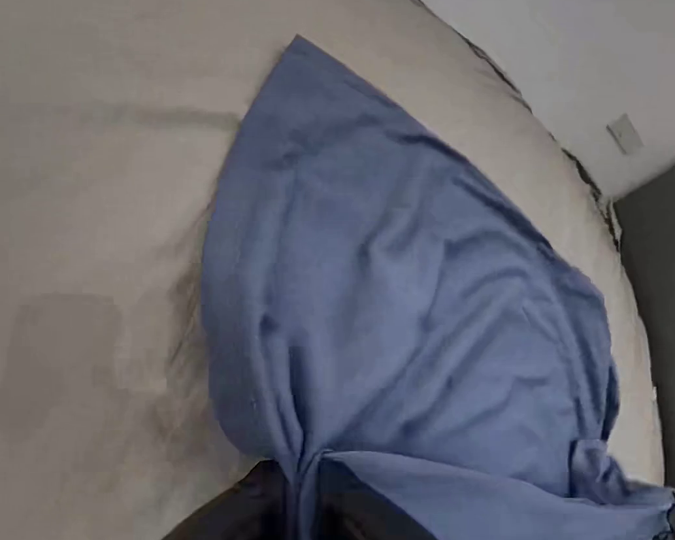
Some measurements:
**Tell me the distance from the viewpoint to pixel column 259, row 157. (Unit: inches)**
9.8

**Checking: how far is pixel column 36, row 96 from pixel column 582, row 414, in inches?**
24.4

**Estimate the distance from the camera to pixel column 509, row 215. (Unit: inches)**
17.4

**How much distance separates the camera from pixel column 36, row 96, in inches?**
6.9

**distance from camera to pixel column 117, row 150, in inches?**
7.7

**At what distance from the camera does pixel column 168, row 127 appear, in inches?**
8.8

**Report the depth value at pixel column 76, row 34. (Unit: inches)**
8.4

